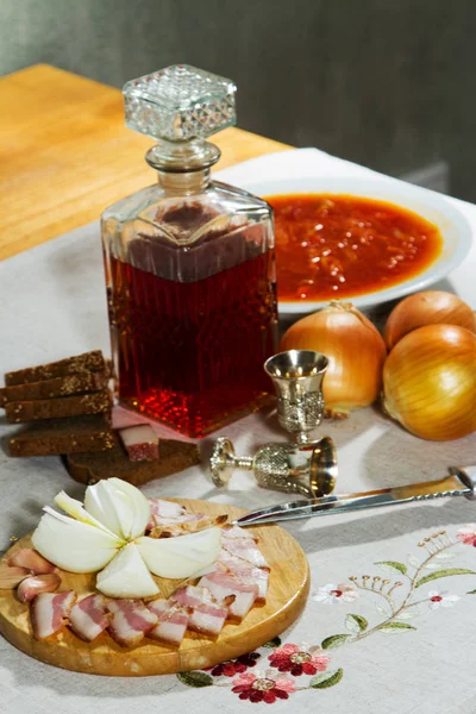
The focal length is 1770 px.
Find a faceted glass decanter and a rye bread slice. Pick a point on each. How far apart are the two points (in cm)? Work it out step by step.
Faceted glass decanter: at (190, 265), depth ≈ 107.7 cm
Rye bread slice: at (132, 469), depth ≈ 104.7 cm
Difference in the image plane ≈ 12.6 cm
Depth difference = 107.7 - 104.7 = 3.0 cm
Distance = √(difference in the image plane² + depth difference²) = √(12.6² + 3.0²) = 13.0 cm
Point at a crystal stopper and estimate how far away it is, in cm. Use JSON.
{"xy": [180, 104], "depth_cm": 105.7}
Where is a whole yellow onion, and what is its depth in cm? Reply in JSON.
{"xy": [343, 355], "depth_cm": 110.0}
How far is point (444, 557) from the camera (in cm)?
98.3
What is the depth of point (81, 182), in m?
1.493
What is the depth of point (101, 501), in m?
0.961
